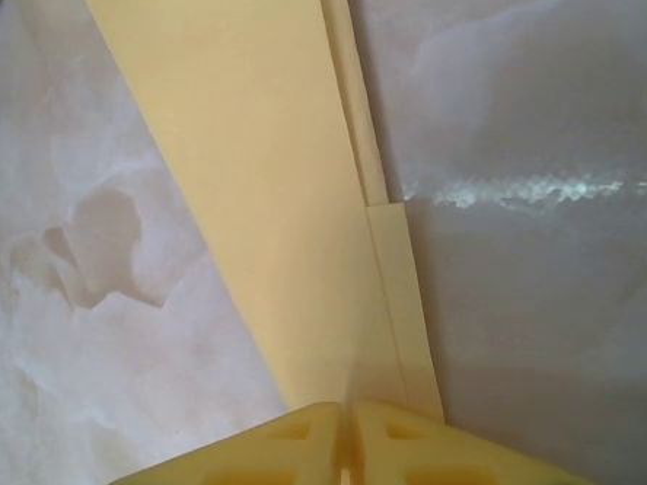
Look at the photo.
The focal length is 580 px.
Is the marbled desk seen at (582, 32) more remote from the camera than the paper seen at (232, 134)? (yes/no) No.
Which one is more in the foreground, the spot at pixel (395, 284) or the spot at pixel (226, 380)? Should be the spot at pixel (395, 284).
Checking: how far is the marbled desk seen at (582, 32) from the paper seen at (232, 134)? Estimated: 5.9 centimeters.
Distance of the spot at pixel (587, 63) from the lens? Roughly 6.7 centimeters.
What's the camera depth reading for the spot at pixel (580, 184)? Somewhere near 7.0 centimeters.
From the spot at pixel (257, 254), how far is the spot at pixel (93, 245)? roughly 5.1 centimeters
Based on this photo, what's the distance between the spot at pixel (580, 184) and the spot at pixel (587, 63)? Roughly 1.5 centimeters in a straight line.
